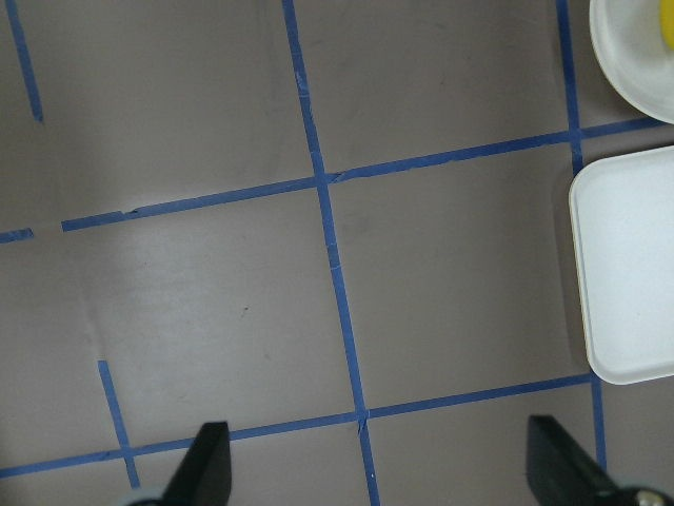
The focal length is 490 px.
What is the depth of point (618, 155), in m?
0.451
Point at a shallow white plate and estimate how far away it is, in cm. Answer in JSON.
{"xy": [621, 197], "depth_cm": 45.6}
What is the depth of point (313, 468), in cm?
50.7
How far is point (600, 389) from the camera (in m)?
0.491
